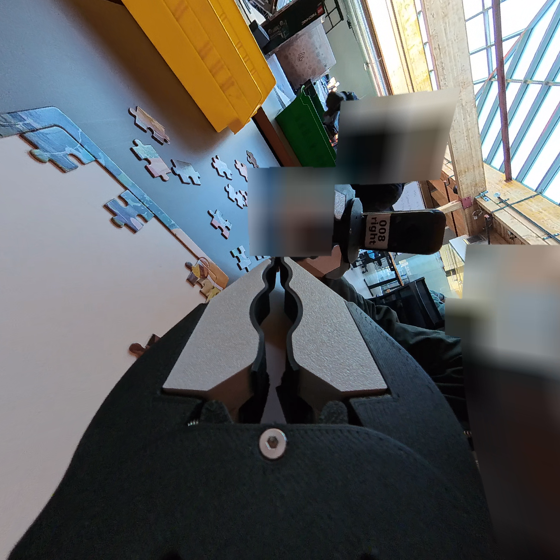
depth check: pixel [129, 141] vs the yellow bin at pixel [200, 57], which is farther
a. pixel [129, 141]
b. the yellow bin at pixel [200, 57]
b. the yellow bin at pixel [200, 57]
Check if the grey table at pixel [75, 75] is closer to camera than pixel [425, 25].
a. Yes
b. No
a. Yes
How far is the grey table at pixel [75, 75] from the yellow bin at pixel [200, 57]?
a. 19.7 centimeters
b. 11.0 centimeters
a. 19.7 centimeters
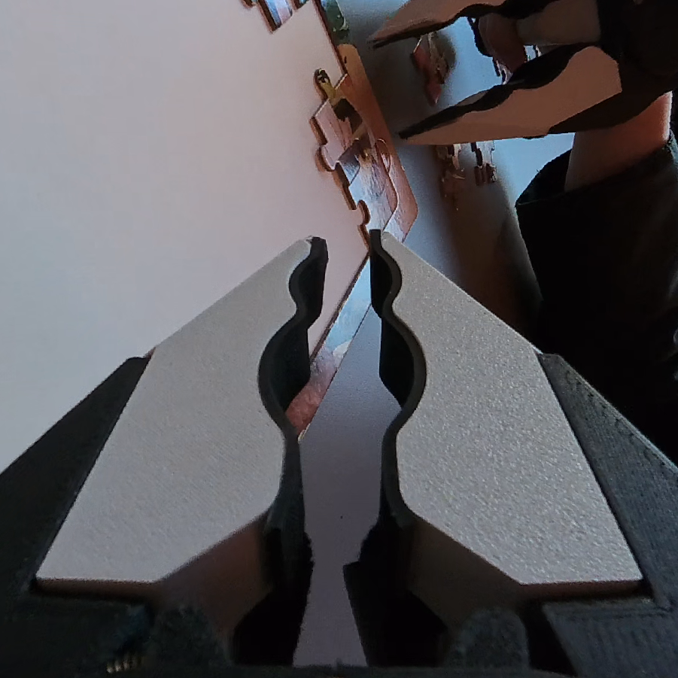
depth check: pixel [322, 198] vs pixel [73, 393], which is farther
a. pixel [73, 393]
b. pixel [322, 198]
b. pixel [322, 198]
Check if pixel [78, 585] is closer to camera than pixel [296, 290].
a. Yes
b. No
a. Yes
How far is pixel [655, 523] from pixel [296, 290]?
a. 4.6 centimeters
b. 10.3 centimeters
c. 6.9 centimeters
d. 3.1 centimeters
c. 6.9 centimeters
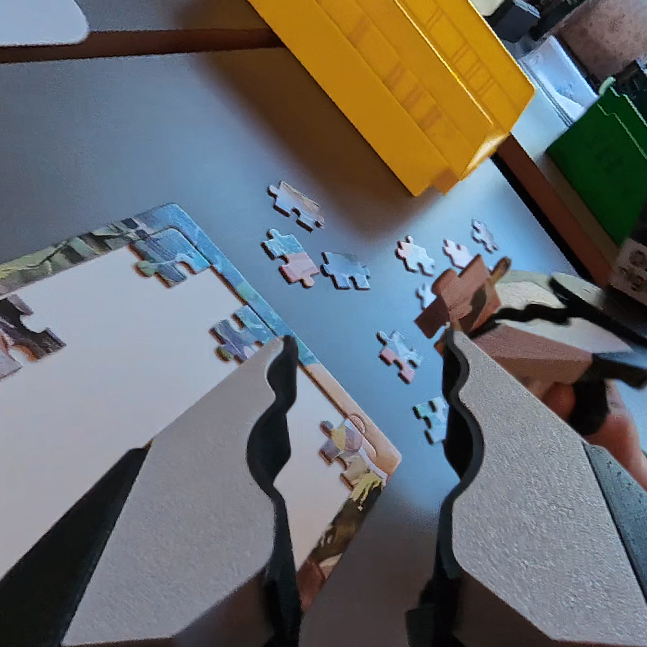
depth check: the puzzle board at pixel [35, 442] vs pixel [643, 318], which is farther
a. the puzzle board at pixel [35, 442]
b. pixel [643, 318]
b. pixel [643, 318]
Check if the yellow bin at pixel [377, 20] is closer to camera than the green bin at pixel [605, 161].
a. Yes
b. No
a. Yes
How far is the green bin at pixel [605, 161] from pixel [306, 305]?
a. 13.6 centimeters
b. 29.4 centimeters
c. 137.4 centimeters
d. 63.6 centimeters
d. 63.6 centimeters
